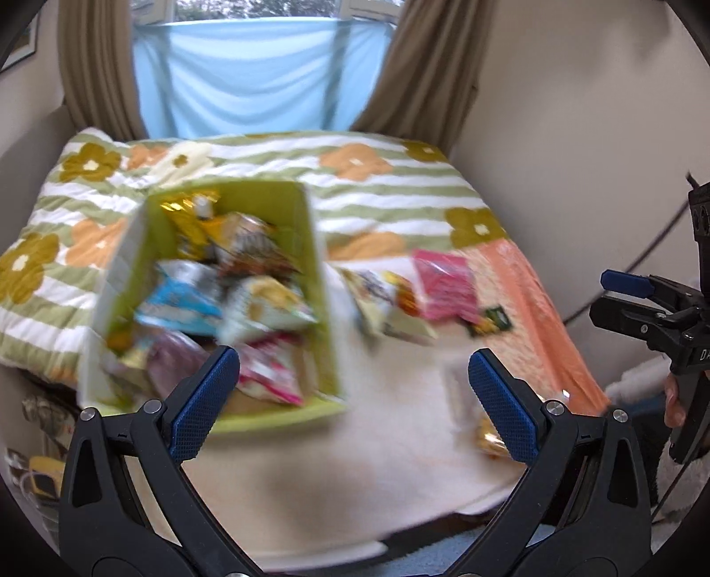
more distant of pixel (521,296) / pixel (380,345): pixel (521,296)
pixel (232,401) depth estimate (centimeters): 28
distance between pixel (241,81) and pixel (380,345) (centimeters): 137
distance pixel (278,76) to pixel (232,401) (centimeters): 139
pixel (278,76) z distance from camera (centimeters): 106
